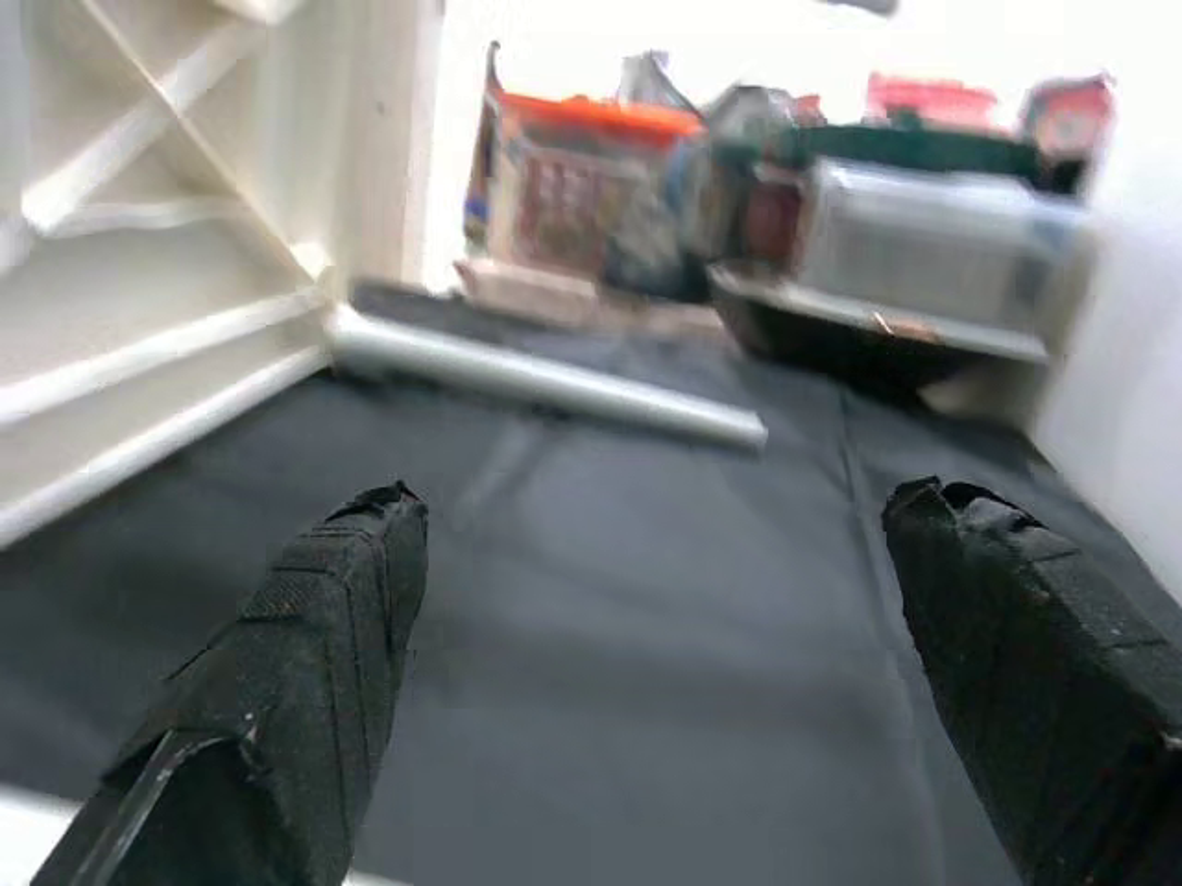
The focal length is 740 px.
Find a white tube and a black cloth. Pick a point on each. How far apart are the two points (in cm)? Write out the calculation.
White tube: pixel (366, 346), depth ≈ 61.5 cm
Black cloth: pixel (667, 687), depth ≈ 31.5 cm
Gap in the image plane ≈ 28.6 cm
Depth gap = 61.5 − 31.5 = 30.0 cm
Total distance = √(gap in the image plane² + depth gap²) = √(28.6² + 30.0²) = 41.4 cm
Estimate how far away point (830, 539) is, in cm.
47.9
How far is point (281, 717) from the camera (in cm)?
6.2
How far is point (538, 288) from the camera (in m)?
1.24
